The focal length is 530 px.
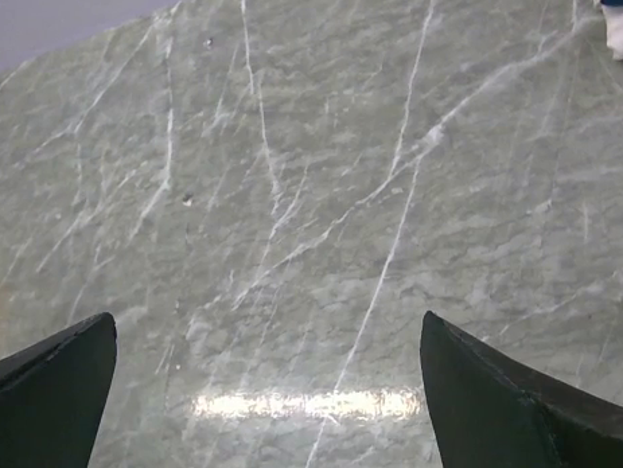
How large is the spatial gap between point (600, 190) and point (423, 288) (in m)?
0.134

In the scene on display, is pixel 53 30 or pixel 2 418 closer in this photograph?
pixel 2 418

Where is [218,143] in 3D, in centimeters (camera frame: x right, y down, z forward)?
(-9.2, -8.9, 52.1)

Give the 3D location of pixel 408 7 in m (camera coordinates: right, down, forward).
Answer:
(0.088, -0.206, 0.498)

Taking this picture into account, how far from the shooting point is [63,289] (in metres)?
0.524

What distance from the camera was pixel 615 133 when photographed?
376 mm

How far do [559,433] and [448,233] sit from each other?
325mm

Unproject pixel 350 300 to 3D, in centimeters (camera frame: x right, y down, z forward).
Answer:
(2.9, 5.1, 40.0)

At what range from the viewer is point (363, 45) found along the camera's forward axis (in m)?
0.500

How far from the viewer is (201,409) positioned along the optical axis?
41.0 cm

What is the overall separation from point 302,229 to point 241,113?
0.154 metres

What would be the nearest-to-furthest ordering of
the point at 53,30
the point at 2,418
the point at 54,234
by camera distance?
1. the point at 2,418
2. the point at 54,234
3. the point at 53,30

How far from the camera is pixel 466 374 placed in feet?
0.368

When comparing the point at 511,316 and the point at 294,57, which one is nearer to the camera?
the point at 511,316

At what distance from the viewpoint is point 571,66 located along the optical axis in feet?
1.348

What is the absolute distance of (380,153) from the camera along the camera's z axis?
1.457 ft

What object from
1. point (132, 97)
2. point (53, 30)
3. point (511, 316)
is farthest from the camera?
point (53, 30)

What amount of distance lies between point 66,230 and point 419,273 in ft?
1.259

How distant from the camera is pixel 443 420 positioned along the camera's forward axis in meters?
0.127

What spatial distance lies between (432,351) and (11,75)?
2.626ft

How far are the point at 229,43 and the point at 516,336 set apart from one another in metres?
0.420

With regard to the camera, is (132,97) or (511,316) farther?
(132,97)

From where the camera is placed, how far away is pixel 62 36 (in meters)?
0.704
